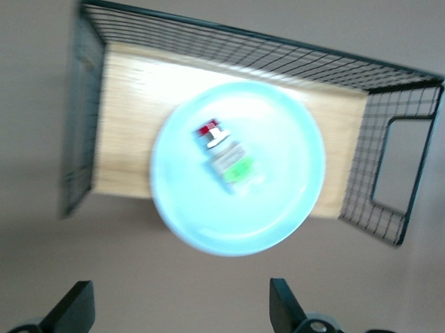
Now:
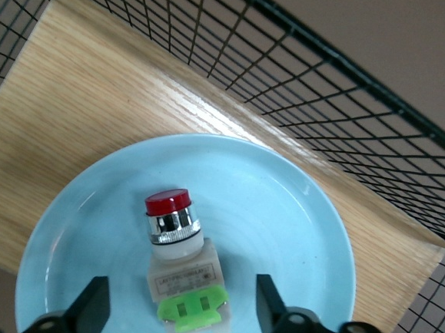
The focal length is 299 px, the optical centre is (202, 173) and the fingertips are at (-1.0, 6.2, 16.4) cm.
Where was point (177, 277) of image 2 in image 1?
[227, 158]
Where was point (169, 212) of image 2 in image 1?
[211, 130]
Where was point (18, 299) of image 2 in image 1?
[159, 200]
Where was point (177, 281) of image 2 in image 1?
[228, 160]
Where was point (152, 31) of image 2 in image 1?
[163, 45]
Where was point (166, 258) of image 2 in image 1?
[217, 152]
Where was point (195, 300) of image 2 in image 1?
[240, 166]
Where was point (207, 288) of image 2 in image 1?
[243, 158]
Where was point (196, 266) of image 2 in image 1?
[234, 149]
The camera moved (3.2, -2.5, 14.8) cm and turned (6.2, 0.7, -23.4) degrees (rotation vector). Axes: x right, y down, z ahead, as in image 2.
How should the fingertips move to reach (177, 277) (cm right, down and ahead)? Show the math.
Same point in image 1: (227, 158)
Lens distortion: small
Without the rotation = (227, 158) rotated by (-6.2, -0.7, 23.4) degrees = (221, 200)
Parallax in y = 200 - 277 = -77 px
Pixels from centre = 200 - 173 = 27 px
Depth = (focal length · move down - pixels from centre · move ahead) / parallax = (299 · (-2.5) - 27 · 14.8) / (-77) = (-747.5 - 399.6) / (-77) = -1147.1 / (-77) = 14.9 cm
Right of the camera = (x - centre x) · depth / focal length = (177 - 202) · 14.9 / 299 = -1.2 cm
Down from the camera = (y - centre y) · depth / focal length = (277 - 173) · 14.9 / 299 = 5.2 cm
Offset = (right, down, depth) - fingertips = (-1.2, 5.2, 14.9) - (-1.0, 6.2, 16.4) = (-0.2, -1.0, -1.5) cm
Between the fingers? maybe
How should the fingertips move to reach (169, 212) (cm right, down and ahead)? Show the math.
Same point in image 1: (211, 130)
Lens distortion: small
Without the rotation = (211, 130) rotated by (-6.2, -0.7, 23.4) degrees = (217, 168)
Parallax in x = 217 - 169 = 48 px
Pixels from centre = 217 - 202 = 15 px
Depth = (focal length · move right - pixels from centre · move ahead) / parallax = (299 · 3.2 - 15 · 14.8) / 48 = (956.8 - 222) / 48 = 734.8 / 48 = 15.3 cm
Right of the camera = (x - centre x) · depth / focal length = (169 - 202) · 15.3 / 299 = -1.7 cm
Down from the camera = (y - centre y) · depth / focal length = (212 - 173) · 15.3 / 299 = 2.0 cm
Offset = (right, down, depth) - fingertips = (-1.7, 2.0, 15.3) - (-1.0, 6.2, 16.4) = (-0.7, -4.2, -1.1) cm
Between the fingers? no
